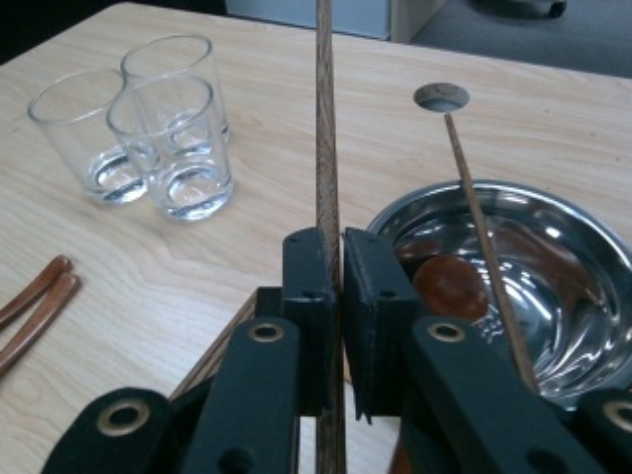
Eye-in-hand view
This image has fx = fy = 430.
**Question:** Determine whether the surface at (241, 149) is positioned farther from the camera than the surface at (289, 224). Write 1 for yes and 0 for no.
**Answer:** 1

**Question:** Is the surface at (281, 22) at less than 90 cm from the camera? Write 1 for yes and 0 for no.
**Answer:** 0

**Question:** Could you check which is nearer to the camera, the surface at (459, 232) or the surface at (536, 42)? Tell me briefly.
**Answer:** The surface at (459, 232), I think.

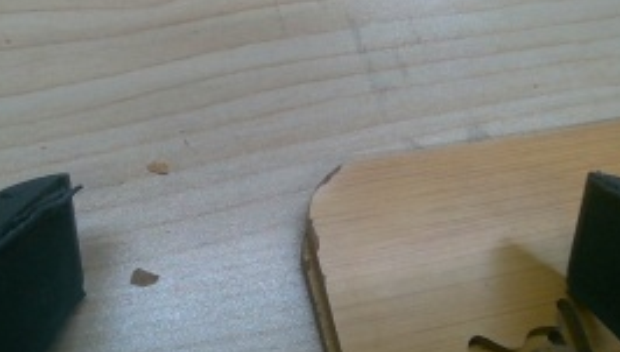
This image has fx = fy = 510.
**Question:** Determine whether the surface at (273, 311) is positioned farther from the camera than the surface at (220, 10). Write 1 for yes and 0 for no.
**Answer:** 0

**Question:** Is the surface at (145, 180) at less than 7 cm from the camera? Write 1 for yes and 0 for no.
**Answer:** 0

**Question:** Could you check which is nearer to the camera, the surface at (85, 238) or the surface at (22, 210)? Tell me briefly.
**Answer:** The surface at (22, 210), I think.

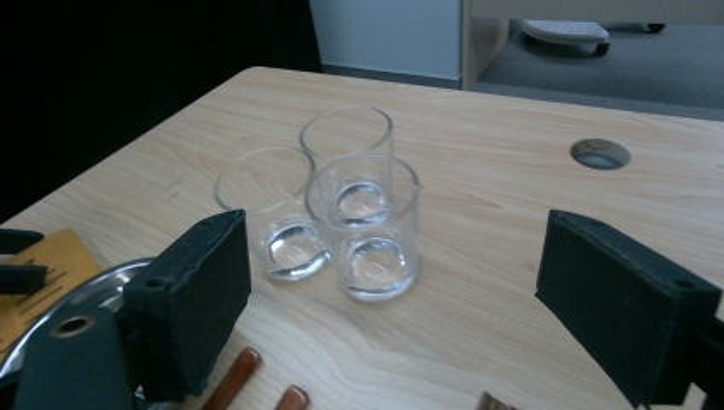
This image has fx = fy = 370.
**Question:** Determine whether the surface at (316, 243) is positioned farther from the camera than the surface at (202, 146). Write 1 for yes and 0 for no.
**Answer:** 0

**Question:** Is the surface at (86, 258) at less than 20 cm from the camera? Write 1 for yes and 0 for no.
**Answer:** 0

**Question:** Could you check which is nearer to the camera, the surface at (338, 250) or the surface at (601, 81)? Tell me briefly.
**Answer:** The surface at (338, 250), I think.

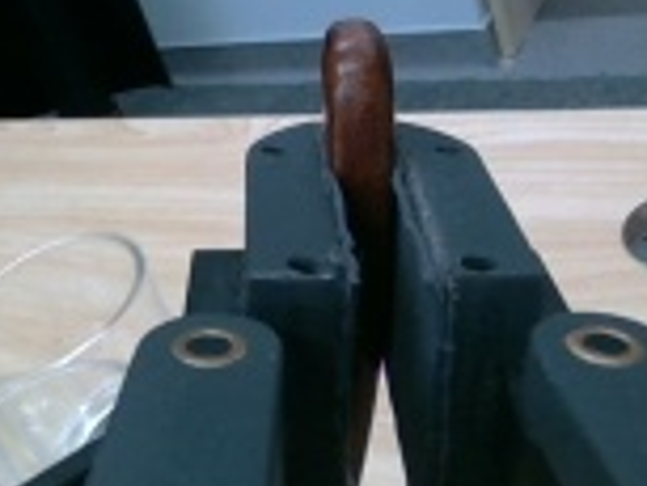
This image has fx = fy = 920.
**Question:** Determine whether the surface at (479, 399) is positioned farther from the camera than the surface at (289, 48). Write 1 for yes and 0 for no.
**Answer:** 0

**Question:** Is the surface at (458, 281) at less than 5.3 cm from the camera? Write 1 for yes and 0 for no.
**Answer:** 0

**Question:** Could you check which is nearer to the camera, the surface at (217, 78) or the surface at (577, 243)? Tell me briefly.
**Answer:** The surface at (577, 243), I think.

